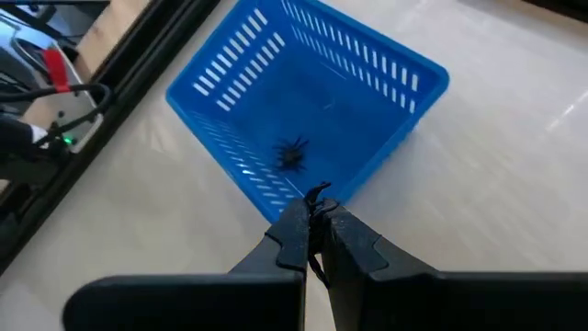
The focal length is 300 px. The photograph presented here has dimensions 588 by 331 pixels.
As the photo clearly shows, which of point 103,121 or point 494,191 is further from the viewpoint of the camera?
point 103,121

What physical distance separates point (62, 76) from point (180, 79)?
181 millimetres

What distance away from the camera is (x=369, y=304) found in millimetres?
60

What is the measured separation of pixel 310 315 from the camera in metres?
0.192

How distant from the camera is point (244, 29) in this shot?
0.725 ft

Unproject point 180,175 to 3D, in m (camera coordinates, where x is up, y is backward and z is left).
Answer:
(-0.010, -0.270, 0.101)

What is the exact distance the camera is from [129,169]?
0.299 m

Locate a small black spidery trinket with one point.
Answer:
[318,192]

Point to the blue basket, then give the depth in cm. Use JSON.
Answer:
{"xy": [386, 68], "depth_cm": 17.3}

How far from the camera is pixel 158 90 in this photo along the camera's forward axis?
12.32 inches

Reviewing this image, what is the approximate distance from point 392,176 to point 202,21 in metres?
0.252

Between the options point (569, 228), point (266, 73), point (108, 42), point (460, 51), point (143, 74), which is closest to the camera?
point (569, 228)

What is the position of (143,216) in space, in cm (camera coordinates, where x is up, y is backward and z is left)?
(-4.8, -27.5, 13.7)

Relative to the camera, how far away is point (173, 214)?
261 mm

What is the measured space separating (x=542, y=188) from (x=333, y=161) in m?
0.119

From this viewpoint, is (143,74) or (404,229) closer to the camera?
(404,229)

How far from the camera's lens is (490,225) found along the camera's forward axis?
0.545 ft

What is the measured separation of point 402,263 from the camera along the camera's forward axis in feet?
0.206

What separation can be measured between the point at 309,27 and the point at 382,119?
8.3 centimetres
